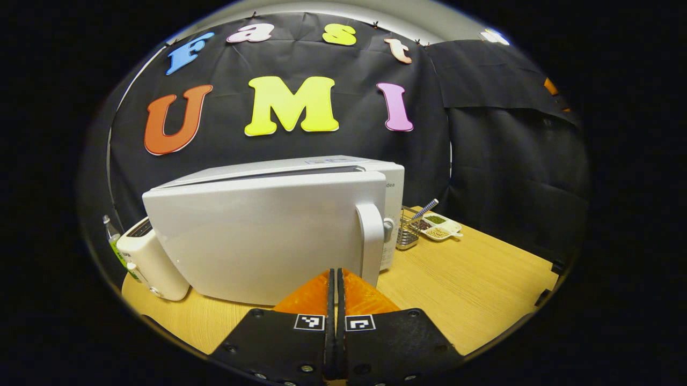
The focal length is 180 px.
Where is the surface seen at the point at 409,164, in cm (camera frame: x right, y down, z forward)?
(31.2, -16.5, 76.1)

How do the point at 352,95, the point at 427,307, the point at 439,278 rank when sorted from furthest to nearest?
the point at 352,95 → the point at 439,278 → the point at 427,307

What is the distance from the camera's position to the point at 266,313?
0.201 feet

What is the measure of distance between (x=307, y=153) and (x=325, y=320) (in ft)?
1.925

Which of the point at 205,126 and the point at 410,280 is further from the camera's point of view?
the point at 205,126

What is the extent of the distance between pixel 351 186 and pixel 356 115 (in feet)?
1.934

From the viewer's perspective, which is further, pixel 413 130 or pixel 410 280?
pixel 413 130

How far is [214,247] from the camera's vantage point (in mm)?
148

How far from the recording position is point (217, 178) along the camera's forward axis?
0.579 feet

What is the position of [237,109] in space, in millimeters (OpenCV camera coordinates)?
(-365, -336, 436)

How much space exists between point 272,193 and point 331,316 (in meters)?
0.122

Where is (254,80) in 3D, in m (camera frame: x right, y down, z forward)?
(-0.328, -0.484, 0.428)

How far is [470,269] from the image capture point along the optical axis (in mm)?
271

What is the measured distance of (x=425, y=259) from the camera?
353mm

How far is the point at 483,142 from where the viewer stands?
63.2 centimetres

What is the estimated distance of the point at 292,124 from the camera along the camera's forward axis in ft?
1.774

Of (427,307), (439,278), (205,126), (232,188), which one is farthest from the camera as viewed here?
(205,126)

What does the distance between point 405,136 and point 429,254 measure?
0.601m

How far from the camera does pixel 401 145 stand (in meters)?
0.725

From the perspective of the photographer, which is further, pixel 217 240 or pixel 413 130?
pixel 413 130

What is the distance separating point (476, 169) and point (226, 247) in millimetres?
1046

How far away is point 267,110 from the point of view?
1.600ft

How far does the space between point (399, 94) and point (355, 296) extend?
0.883 m
